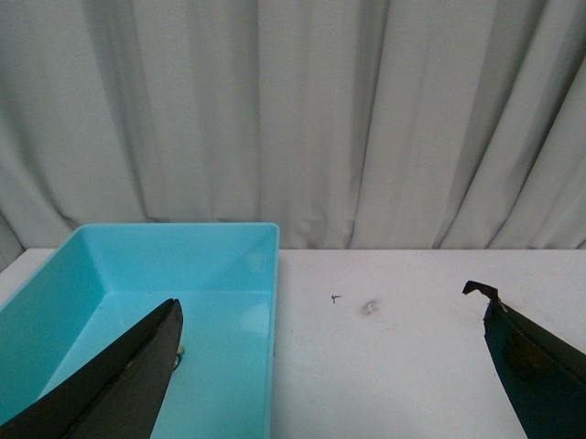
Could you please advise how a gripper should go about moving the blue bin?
Grip it firmly by the rim and keep it level so that nothing inside slides or spills.

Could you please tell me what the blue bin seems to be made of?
The blue bin seems to be made of plastic.

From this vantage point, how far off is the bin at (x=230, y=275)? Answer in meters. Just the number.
0.47

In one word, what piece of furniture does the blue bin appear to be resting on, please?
Table

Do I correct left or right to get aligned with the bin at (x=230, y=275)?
left

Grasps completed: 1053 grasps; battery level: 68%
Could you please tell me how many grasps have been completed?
1053 grasps have been completed.

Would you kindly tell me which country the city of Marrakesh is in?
Morocco

